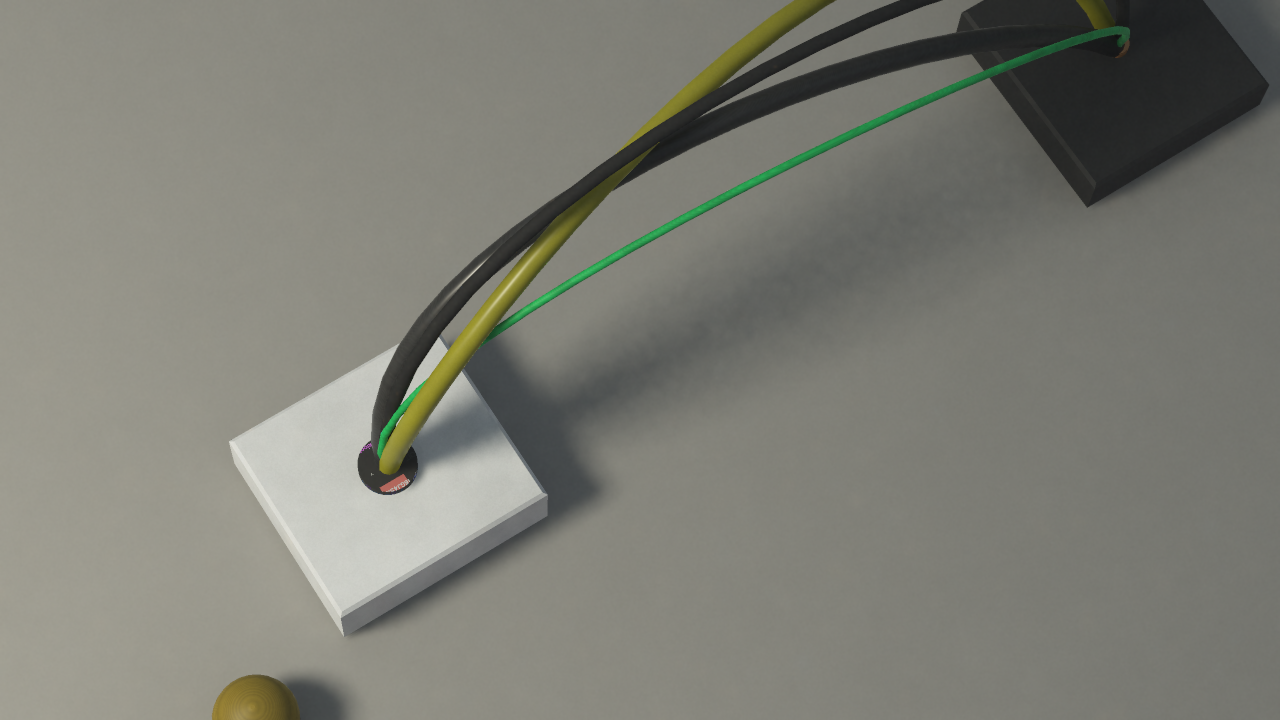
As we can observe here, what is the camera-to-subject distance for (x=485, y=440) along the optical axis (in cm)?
156.7

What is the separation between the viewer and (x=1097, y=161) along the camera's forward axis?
1645mm

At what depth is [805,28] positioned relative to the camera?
1.70 metres

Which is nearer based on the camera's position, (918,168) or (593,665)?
(593,665)

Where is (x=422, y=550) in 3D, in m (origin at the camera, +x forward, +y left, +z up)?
(1.545, 0.107, -0.094)

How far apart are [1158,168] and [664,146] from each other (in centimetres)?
34.3

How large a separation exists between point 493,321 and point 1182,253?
1.348 ft

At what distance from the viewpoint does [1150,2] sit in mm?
1681

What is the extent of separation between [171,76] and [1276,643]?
649 millimetres

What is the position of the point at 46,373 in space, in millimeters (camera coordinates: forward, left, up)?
(1612, 305, -7)

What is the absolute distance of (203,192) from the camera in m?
1.65

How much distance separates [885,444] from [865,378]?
37 millimetres

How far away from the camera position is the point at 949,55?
5.015 feet

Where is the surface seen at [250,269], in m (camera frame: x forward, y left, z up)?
(1.637, 0.203, 0.047)

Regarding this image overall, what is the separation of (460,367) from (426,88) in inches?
10.21

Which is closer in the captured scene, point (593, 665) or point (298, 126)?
point (593, 665)

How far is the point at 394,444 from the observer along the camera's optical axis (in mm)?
1514

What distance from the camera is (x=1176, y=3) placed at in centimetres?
168.1

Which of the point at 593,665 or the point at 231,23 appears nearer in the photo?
the point at 593,665

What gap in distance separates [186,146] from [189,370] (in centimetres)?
12.7

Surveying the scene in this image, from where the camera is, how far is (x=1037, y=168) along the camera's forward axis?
65.89 inches
